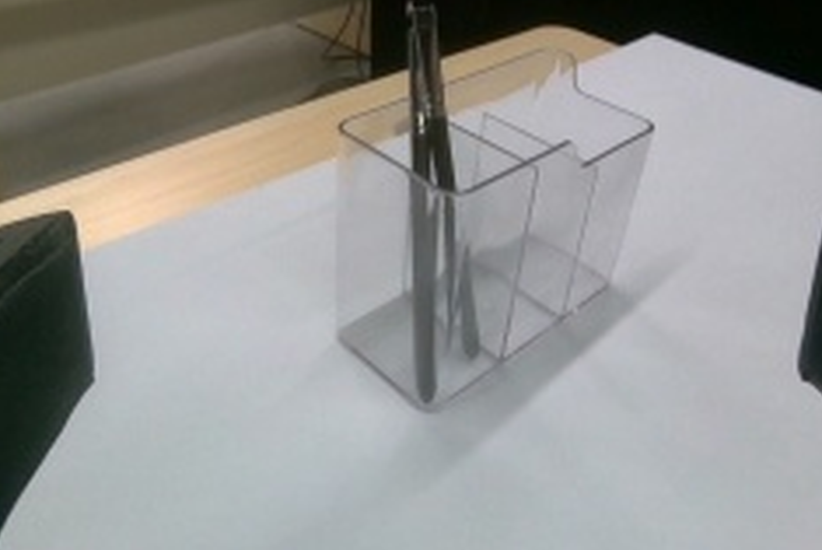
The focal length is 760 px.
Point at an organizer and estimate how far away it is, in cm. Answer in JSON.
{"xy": [445, 303], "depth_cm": 26.5}
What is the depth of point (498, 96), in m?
0.325
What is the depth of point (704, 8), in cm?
107.9
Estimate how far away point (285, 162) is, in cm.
48.4
